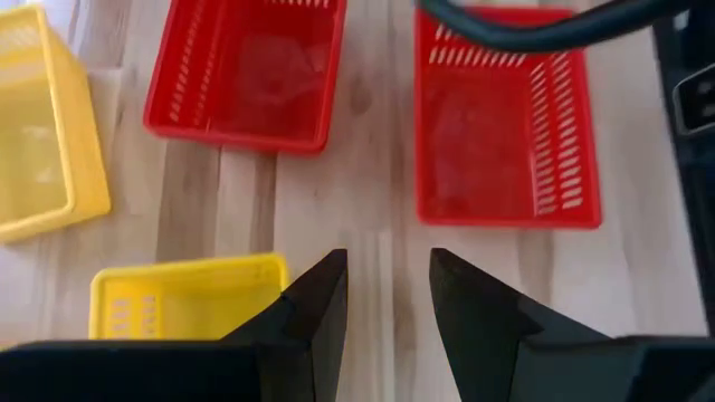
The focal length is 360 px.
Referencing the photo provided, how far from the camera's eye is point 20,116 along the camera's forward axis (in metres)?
0.287

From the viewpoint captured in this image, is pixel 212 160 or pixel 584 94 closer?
pixel 584 94

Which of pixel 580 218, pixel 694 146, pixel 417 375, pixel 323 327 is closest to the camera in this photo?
pixel 323 327

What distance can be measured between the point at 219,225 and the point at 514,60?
0.876 feet

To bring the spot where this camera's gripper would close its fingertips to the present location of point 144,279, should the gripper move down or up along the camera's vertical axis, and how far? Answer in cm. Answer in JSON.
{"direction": "down", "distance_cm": 2.8}

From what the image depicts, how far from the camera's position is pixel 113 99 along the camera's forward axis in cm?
29.2

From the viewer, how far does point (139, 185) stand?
279 millimetres

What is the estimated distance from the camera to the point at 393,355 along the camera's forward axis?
0.257 metres

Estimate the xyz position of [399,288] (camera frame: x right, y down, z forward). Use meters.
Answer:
(0.029, 0.062, 0.266)

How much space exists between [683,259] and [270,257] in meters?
0.304

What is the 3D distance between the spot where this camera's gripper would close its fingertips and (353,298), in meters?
0.163

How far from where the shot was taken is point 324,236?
10.74 inches

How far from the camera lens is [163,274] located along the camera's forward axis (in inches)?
8.55

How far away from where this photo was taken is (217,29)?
0.907 ft

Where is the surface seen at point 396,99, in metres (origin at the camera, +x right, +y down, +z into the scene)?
(0.029, -0.085, 0.296)

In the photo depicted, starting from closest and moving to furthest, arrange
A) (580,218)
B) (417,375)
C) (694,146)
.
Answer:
1. (580,218)
2. (417,375)
3. (694,146)

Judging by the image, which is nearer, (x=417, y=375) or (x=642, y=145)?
(x=417, y=375)

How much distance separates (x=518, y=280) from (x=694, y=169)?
0.169 m

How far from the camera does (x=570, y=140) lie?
248mm

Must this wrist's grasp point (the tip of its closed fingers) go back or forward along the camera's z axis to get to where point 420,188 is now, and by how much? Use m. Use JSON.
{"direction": "forward", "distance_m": 0.117}

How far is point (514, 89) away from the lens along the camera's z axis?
0.297 meters

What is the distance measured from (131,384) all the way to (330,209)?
0.794 feet

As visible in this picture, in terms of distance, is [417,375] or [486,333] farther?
[417,375]

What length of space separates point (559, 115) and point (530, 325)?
0.243 m

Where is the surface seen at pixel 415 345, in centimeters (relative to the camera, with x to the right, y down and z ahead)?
(3.9, 10.1, 25.8)

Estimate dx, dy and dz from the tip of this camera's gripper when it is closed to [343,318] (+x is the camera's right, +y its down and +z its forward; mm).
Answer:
(-14, 10, -18)

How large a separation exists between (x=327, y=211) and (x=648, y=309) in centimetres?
24.9
